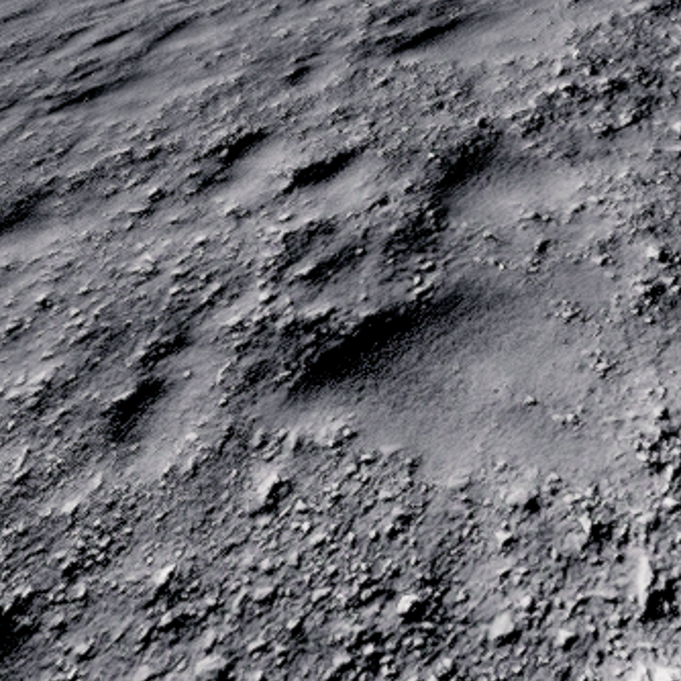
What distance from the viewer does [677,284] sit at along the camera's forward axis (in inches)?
132

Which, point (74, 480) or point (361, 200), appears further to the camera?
point (361, 200)

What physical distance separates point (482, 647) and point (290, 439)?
127 centimetres

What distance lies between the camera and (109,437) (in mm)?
3723

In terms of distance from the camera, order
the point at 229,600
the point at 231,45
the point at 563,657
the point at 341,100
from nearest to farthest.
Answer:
the point at 563,657, the point at 229,600, the point at 341,100, the point at 231,45

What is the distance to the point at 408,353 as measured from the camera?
3.54 m

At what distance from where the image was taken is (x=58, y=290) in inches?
190

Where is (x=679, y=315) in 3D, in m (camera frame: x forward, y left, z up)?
(3.24, -1.68, 0.15)

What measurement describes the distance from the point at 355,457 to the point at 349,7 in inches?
245

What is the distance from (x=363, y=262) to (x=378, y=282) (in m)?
0.23

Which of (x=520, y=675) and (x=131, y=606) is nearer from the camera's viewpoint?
(x=520, y=675)

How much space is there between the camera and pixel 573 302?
136 inches

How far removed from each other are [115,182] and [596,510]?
4829mm

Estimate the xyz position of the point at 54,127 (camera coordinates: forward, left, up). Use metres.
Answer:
(7.06, 3.23, 2.42)

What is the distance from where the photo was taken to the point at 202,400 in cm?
372

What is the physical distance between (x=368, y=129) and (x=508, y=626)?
3.91m

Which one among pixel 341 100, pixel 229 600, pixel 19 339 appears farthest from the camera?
pixel 341 100

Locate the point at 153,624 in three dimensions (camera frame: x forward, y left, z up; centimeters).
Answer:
(296, 78, -115)

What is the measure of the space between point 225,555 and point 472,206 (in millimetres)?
2550

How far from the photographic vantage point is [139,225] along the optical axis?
203 inches

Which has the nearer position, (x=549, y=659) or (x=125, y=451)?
(x=549, y=659)

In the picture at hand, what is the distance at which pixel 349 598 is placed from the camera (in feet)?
9.18

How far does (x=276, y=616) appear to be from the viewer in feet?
9.30
